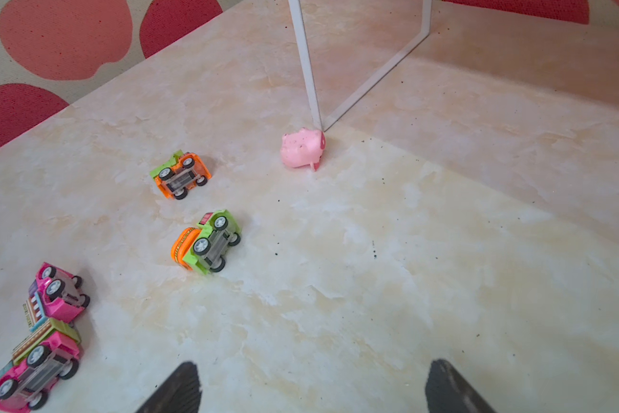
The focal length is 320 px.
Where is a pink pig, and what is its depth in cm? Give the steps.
Location: (303, 145)
Edges: (282, 145), (322, 151)
Apparent span = sqrt((322 - 282)^2 + (151 - 145)^2) = 40 px
Physical span: about 3.9 cm
Distance = focal length * physical span / apparent span = 320 * 3.9 / 40 = 31.2 cm
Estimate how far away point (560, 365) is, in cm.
17.8
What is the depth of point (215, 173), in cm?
33.2
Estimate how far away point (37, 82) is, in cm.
50.8
